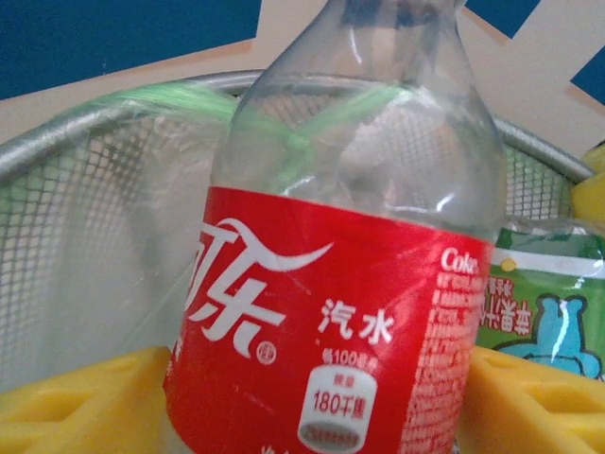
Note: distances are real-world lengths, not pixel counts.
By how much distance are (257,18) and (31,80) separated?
218 mm

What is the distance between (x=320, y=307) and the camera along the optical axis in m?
0.063

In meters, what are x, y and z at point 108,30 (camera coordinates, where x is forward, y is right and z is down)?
(0.288, -0.153, -0.153)

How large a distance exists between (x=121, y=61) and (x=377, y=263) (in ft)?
1.106

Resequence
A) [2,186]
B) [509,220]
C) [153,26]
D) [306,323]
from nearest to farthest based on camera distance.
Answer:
[306,323]
[2,186]
[509,220]
[153,26]

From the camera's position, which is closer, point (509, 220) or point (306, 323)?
point (306, 323)

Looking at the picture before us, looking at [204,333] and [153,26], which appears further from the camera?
[153,26]

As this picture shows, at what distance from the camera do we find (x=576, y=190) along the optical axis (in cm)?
14.5

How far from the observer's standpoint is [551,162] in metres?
0.148

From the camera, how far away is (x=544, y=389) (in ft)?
0.229

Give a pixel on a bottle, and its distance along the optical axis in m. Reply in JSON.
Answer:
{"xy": [331, 312], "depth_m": 0.062}

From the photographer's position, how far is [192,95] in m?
0.107

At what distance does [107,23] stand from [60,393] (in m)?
0.303

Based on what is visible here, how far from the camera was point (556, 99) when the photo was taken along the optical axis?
0.581 meters

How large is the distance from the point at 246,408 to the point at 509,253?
3.90 inches

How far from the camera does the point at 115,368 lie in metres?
0.078

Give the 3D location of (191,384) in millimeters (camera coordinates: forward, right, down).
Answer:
(70, -21, 30)

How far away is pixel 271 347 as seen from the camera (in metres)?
0.063
